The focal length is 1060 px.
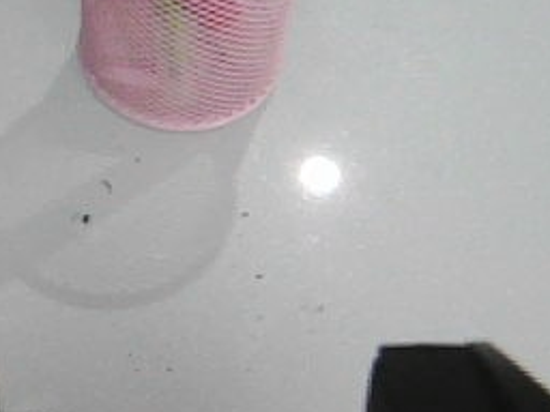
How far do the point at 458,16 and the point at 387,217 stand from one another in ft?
0.339

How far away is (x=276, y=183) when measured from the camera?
0.392m

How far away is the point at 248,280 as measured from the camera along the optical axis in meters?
0.371

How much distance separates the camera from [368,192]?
39.5 centimetres

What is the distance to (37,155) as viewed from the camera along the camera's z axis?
0.383 meters

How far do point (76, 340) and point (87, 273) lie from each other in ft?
0.081

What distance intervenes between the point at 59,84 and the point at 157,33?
0.069 meters

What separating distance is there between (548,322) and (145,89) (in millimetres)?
162

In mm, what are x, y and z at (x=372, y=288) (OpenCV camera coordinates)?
(33, 28, 376)

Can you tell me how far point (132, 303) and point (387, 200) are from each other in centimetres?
10.2

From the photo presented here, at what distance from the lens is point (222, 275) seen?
1.215ft

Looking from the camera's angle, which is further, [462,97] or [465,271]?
[462,97]

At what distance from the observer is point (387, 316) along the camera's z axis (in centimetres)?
37.2

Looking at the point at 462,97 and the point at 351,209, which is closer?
the point at 351,209

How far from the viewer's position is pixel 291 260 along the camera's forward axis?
37.7 centimetres

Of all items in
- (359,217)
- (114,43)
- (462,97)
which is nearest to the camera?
(114,43)

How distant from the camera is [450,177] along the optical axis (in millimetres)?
404

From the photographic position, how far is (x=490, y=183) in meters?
0.404

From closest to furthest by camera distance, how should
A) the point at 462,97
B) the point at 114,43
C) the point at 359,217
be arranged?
the point at 114,43, the point at 359,217, the point at 462,97

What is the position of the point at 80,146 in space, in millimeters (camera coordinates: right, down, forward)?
(-72, -22, 388)

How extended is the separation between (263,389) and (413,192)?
0.316 feet

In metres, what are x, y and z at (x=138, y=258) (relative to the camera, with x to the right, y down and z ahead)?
(-0.048, 0.019, 0.369)

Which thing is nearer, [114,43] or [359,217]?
[114,43]
